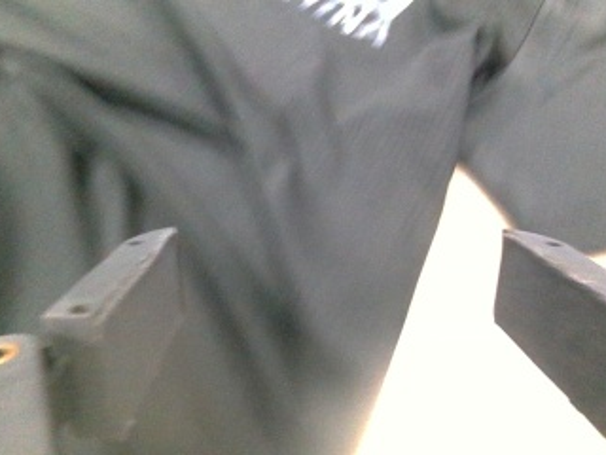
The picture puts the spot at pixel 440,378 at a depth of 0.128 meters.
Checking the spot at pixel 400,40 against the spot at pixel 356,260, the one with less depth is the spot at pixel 356,260.
Measured from the camera, the farther of the spot at pixel 2,63 and the spot at pixel 464,298 is the spot at pixel 2,63.
Checking the spot at pixel 241,378 against the spot at pixel 423,192, the one with less depth is the spot at pixel 241,378.
The distance of the spot at pixel 356,260 from the spot at pixel 2,63 is about 0.200 meters.
Measured point to point, the spot at pixel 423,192 and the spot at pixel 400,40 are 0.089 meters apart.
